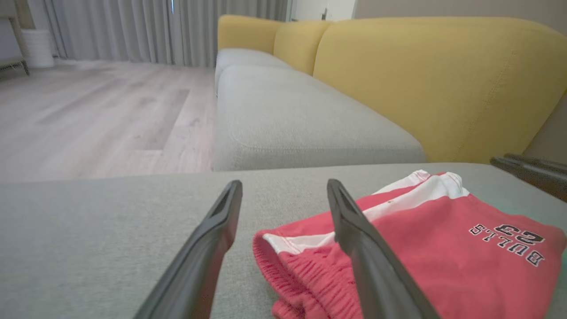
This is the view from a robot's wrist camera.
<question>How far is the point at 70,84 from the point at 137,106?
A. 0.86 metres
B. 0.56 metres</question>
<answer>A. 0.86 metres</answer>
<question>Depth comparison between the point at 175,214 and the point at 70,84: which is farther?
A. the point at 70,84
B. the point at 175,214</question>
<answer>A. the point at 70,84</answer>
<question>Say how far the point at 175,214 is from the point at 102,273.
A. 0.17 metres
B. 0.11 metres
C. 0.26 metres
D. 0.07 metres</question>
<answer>D. 0.07 metres</answer>
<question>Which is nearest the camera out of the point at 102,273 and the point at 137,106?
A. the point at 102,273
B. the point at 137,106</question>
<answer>A. the point at 102,273</answer>
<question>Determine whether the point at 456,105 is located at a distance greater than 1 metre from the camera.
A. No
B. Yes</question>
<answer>A. No</answer>
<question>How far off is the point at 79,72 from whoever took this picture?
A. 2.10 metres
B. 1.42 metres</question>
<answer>A. 2.10 metres</answer>
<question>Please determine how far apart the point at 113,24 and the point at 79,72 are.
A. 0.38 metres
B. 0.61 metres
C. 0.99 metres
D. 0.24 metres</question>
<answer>C. 0.99 metres</answer>
